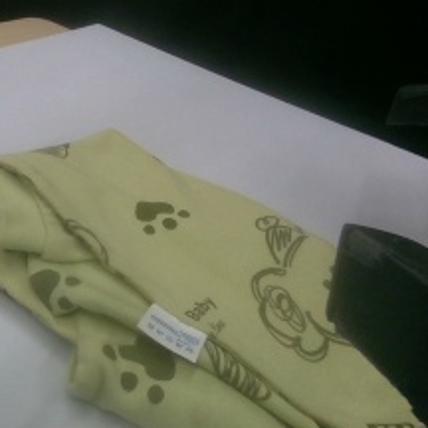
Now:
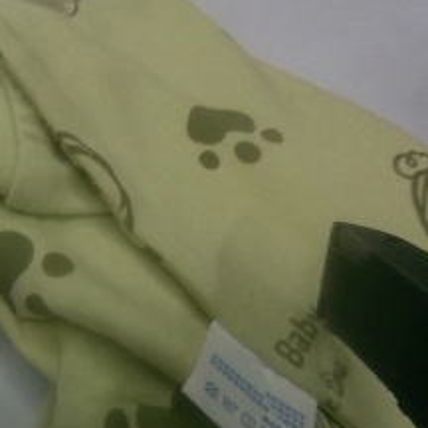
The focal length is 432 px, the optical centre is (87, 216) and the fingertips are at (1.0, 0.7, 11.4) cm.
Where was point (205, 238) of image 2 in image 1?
[149, 267]
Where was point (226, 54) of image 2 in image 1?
[156, 170]
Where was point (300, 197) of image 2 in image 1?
[201, 245]
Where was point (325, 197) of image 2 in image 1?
[215, 243]
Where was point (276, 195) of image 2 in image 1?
[187, 245]
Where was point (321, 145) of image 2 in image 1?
[213, 217]
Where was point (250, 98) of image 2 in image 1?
[171, 194]
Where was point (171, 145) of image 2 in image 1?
[127, 223]
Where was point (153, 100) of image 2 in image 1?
[115, 199]
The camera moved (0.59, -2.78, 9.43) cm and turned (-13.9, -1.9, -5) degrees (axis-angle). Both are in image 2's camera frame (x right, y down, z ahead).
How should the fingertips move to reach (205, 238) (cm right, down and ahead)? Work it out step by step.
In image 1: (149, 267)
Lens distortion: small
Corrected for the turn = (149, 267) rotated by (13.9, 1.9, 5) degrees = (164, 168)
Parallax in y = 168 − 238 = -70 px
Pixels from centre = 168 − 216 = -48 px
Depth = (focal length × move down − pixels from centre × move ahead) ÷ parallax = (432 × (-2.78) − (-48) × 9.43) ÷ (-70) = (-1200.96 − (-452.64)) ÷ (-70) = -748.32 ÷ (-70) = 10.7 cm
Right of the camera = (x − centre x) × depth ÷ focal length = (205 − 87) × 10.7 ÷ 432 = 2.9 cm
Down from the camera = (y − centre y) × depth ÷ focal length = (238 − 216) × 10.7 ÷ 432 = 0.5 cm
From the fingertips = (right, down, depth) − fingertips = (2.9, 0.5, 10.7) − (1.0, 0.7, 11.4) = (1.9, -0.2, -0.7) cm
If I closed now, would that point be between the fingertips? yes
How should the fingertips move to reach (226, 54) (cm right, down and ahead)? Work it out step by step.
In image 1: (156, 170)
Lens distortion: small
Corrected for the turn = (156, 170) rotated by (13.9, 1.9, 5) degrees = (184, 66)
Parallax in x = 184 − 226 = -42 px
Pixels from centre = 184 − 87 = 97 px
Depth = (focal length × move right − pixels from centre × move ahead) ÷ parallax = (432 × 0.59 − 97 × 9.43) ÷ (-42) = (254.88 − 914.71) ÷ (-42) = -659.83 ÷ (-42) = 15.7 cm
Right of the camera = (x − centre x) × depth ÷ focal length = (226 − 87) × 15.7 ÷ 432 = 5.1 cm
Down from the camera = (y − centre y) × depth ÷ focal length = (54 − 216) × 15.7 ÷ 432 = -5.9 cm
From the fingertips = (right, down, depth) − fingertips = (5.1, -5.9, 15.7) − (1.0, 0.7, 11.4) = (4.1, -6.6, 4.3) cm
If I closed now, would that point be between the fingertips? no
